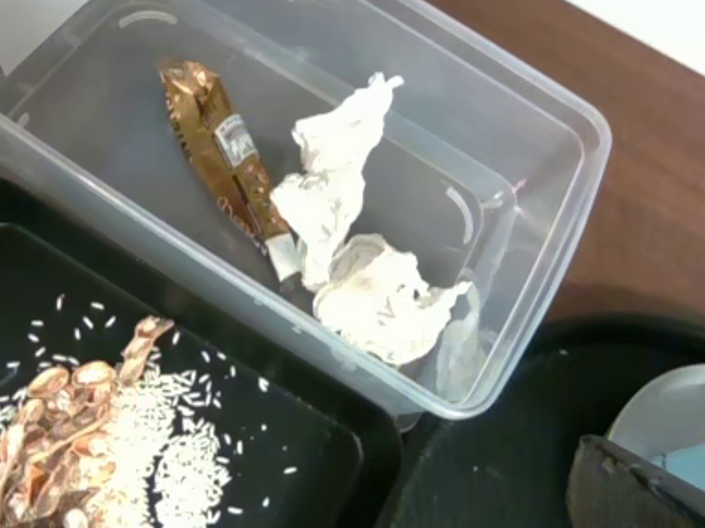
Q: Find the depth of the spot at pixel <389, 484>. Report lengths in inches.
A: Approximately 12.3 in.
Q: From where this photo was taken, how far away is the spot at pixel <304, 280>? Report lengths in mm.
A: Estimated at 334 mm.
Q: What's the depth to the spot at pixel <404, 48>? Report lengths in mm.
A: That's 357 mm.
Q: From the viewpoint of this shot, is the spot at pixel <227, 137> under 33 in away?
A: yes
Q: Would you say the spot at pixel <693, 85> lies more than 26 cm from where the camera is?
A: yes
